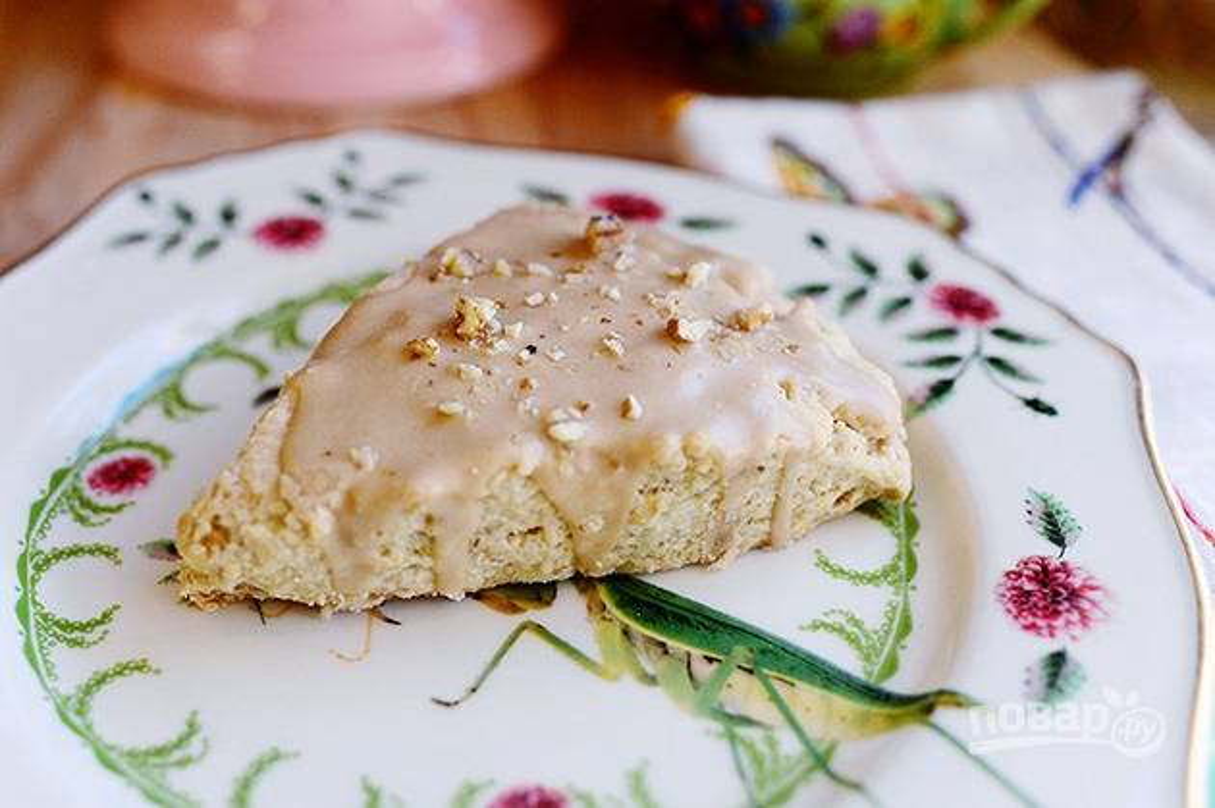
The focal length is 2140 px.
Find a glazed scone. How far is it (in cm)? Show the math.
Position in the image: (548, 425)
Endpoints: (184, 517), (872, 367)
Span in pixels = √((872 - 184)² + (517 - 367)²) = 704 px
Actual span ≈ 11.0 cm
Distance = focal length × actual span / span in pixels = 2140 × 11.0 / 704 = 33.4 cm
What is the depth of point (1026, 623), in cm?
32.5
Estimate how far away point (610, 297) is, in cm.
35.4
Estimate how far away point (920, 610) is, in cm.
33.7
